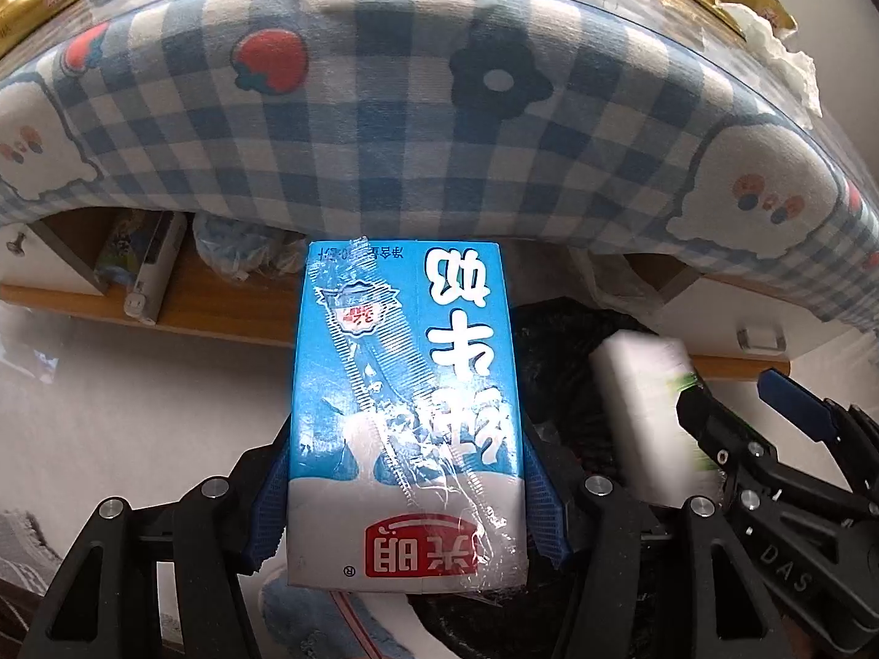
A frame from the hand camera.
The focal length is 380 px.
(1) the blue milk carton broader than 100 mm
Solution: No
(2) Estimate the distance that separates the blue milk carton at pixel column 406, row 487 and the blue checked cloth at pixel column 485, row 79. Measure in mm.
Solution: 111 mm
